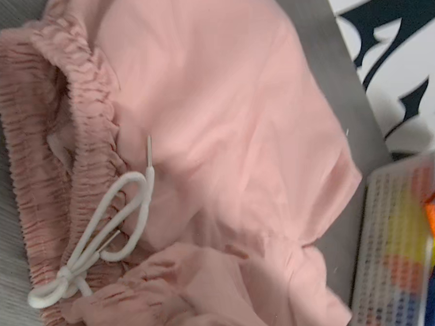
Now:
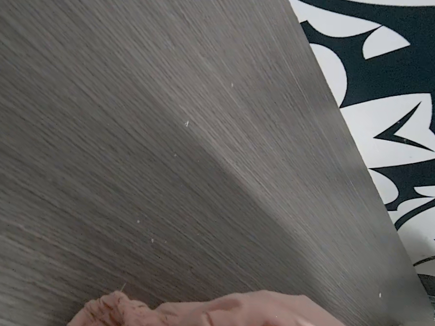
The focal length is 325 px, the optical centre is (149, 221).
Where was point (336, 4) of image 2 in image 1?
out of view
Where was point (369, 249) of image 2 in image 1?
[334, 80]
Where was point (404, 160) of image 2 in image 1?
out of view
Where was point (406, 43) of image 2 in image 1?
out of view
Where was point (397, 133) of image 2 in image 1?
out of view
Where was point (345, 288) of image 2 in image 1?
hidden
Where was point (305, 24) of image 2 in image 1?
out of view
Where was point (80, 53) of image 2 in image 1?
out of view
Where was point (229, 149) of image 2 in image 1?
out of view
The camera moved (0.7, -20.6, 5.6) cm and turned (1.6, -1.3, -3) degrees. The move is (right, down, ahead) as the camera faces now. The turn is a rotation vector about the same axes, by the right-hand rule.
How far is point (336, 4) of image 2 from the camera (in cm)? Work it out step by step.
In image 1: out of view, so can't triangulate
Depth by eye ~ 29.1 cm
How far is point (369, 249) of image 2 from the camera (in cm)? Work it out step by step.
In image 1: (334, 80)
Lens distortion: small, but non-square pixels can throw off triangulation
Depth by eye ~ 43.5 cm
